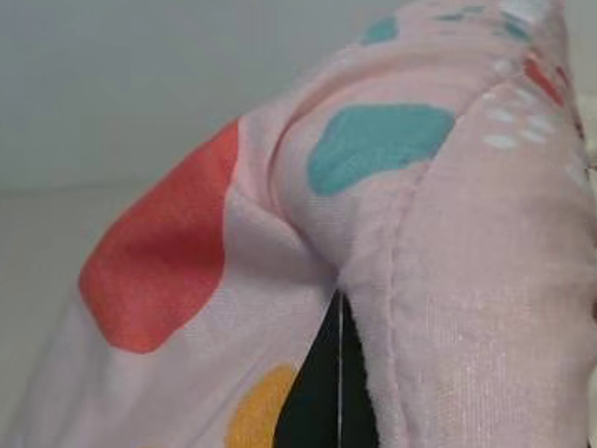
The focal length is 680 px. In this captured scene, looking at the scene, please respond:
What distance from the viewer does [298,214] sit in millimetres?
113

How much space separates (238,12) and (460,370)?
85.4 centimetres

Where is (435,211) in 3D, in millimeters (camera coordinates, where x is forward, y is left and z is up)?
(83, -17, 2)

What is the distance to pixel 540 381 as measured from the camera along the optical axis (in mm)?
68

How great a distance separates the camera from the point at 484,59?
0.12 metres

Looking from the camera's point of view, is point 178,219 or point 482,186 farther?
point 178,219

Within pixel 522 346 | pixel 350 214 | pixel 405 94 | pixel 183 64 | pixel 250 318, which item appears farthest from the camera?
pixel 183 64

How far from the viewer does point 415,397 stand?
6.8 centimetres

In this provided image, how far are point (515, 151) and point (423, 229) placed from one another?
0.03m

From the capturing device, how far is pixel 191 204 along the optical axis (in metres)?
0.15

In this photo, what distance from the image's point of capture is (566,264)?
0.08 metres

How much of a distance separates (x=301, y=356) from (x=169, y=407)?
0.04m

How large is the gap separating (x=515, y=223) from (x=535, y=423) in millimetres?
26

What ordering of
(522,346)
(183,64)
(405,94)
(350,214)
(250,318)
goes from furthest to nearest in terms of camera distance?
(183,64) > (250,318) > (405,94) > (350,214) > (522,346)

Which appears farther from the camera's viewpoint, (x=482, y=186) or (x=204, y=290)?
(x=204, y=290)

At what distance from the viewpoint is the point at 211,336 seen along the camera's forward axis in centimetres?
14.0

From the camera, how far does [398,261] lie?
0.08 metres

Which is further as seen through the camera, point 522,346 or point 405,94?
point 405,94

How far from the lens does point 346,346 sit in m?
0.08

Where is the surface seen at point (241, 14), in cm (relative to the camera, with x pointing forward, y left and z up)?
(86.7, 7.3, 27.1)

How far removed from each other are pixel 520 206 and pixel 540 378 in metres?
0.03

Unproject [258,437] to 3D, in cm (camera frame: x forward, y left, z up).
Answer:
(10.1, 0.6, -3.1)
